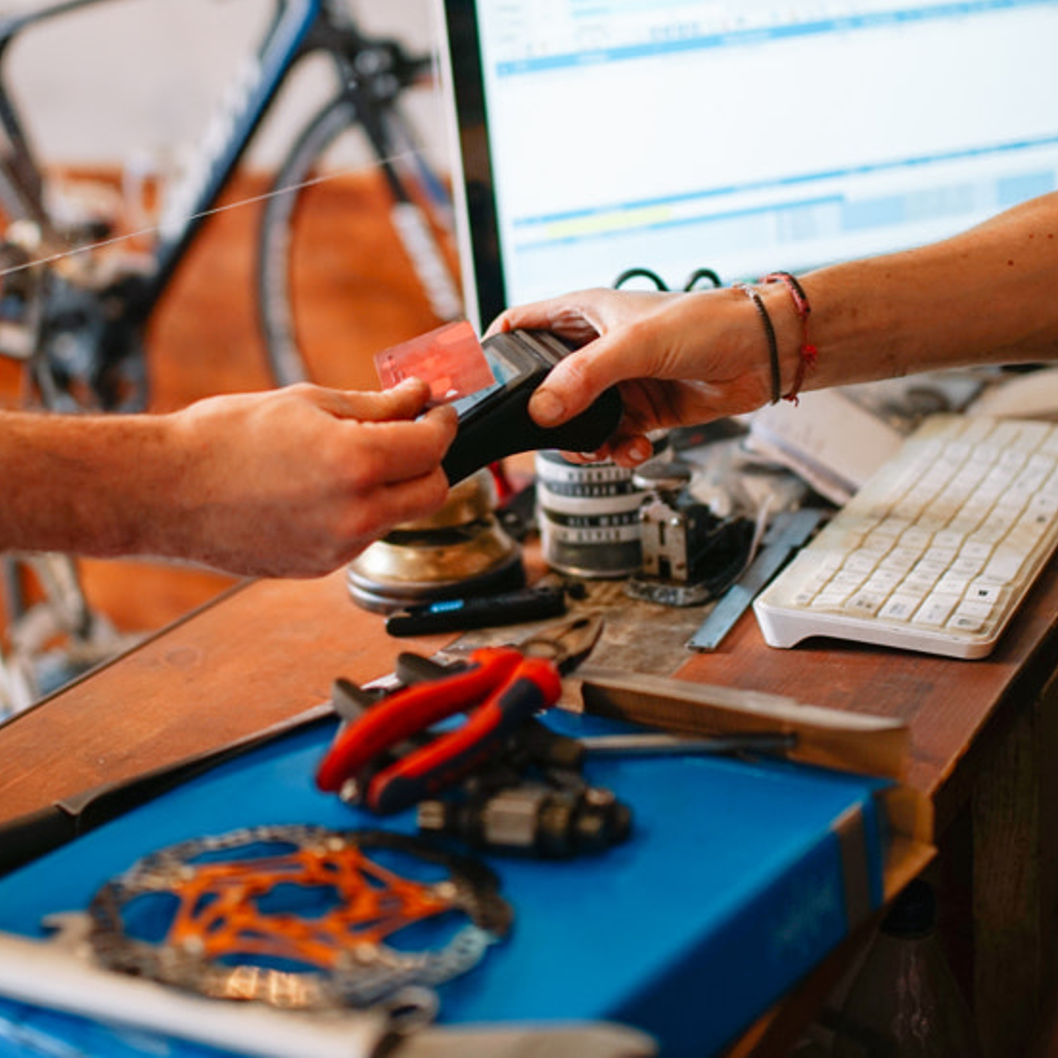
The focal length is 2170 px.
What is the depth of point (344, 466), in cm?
102.8
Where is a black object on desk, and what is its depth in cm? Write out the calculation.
Position in the image: (480, 612)
Edges: (388, 627), (564, 597)
Size in pixels = sqrt((564 - 388)^2 + (627 - 597)^2) = 179 px
Actual size ≈ 10.0 cm
Depth = focal length * actual size / size in pixels = 2170 * 10.0 / 179 = 121.2 cm
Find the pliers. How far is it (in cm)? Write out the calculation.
Position in the image: (443, 698)
Edges: (326, 790), (600, 631)
Size in pixels = sqrt((600 - 326)^2 + (790 - 631)^2) = 317 px
Actual size ≈ 13.9 cm
Depth = focal length * actual size / size in pixels = 2170 * 13.9 / 317 = 95.2 cm
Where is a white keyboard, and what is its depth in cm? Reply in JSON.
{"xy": [942, 537], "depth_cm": 122.7}
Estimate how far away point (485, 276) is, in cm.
137.7
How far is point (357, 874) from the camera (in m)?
0.89
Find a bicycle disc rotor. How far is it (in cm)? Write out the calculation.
Position in the image: (301, 917)
Edges: (92, 920), (508, 913)
Size in pixels = sqrt((508 - 92)^2 + (920 - 913)^2) = 416 px
Actual size ≈ 16.6 cm
Depth = focal length * actual size / size in pixels = 2170 * 16.6 / 416 = 86.6 cm
